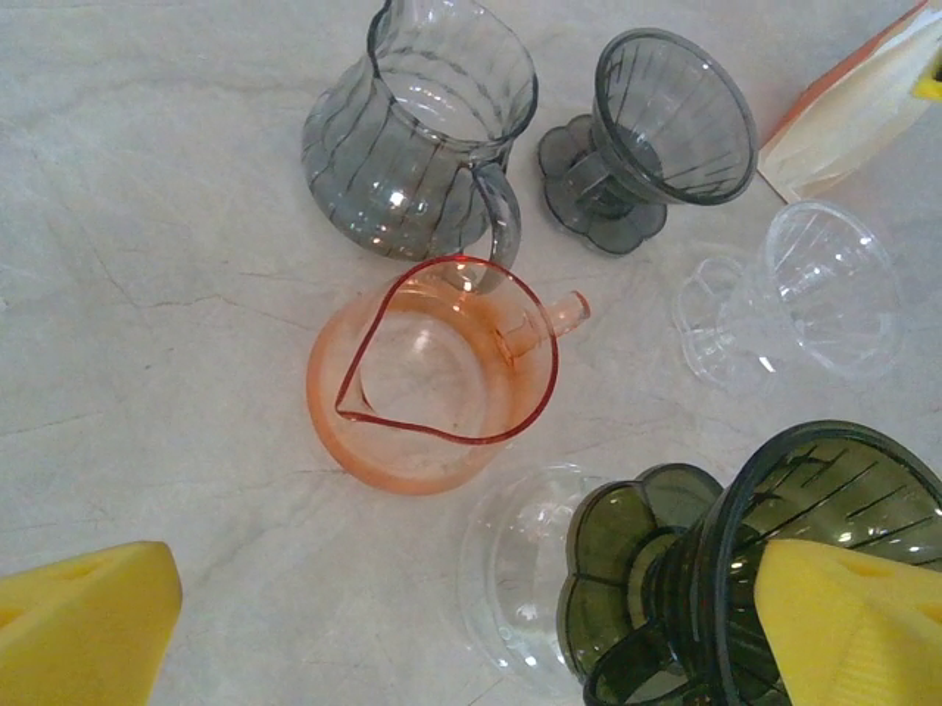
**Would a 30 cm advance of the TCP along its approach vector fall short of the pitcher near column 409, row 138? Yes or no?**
no

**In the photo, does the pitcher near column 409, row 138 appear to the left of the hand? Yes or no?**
yes

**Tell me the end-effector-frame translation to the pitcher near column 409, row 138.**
2.2 cm left, 4.8 cm up and 18.5 cm forward

